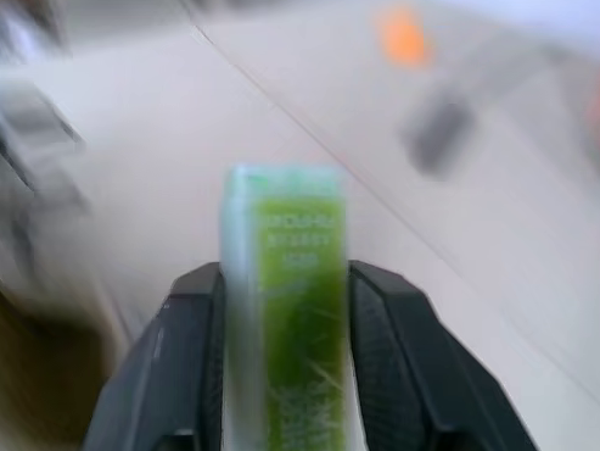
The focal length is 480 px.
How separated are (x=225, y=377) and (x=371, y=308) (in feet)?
0.105

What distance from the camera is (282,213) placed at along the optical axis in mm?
91

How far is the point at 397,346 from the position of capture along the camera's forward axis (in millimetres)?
68

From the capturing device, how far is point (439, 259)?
37.0 cm

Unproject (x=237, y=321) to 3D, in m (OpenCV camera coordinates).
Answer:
(-0.012, 0.018, 0.089)

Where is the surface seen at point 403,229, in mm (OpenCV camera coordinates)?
(82, 4, 391)

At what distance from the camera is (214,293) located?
3.00 inches

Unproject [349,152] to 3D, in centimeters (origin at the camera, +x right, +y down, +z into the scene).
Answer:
(4.7, -6.9, 47.0)

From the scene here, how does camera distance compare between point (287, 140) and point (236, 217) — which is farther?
point (287, 140)

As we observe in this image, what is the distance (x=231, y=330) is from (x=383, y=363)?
31mm

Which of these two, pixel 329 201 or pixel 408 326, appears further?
pixel 329 201

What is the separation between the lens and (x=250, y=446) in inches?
3.48

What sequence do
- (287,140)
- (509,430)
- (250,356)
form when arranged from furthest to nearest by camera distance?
1. (287,140)
2. (250,356)
3. (509,430)

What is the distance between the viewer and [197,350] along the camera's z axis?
6.4 centimetres

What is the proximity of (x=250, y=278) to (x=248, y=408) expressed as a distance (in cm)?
2.5

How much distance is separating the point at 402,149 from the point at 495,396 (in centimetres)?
42.7

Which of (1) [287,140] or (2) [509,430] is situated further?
(1) [287,140]

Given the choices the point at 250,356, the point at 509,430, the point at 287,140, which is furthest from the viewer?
the point at 287,140

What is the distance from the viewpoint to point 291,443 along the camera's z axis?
89mm

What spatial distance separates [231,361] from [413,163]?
15.51 inches

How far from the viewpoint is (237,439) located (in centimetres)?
8.9

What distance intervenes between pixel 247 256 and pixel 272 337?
0.051 ft

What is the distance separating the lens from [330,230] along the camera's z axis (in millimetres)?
94
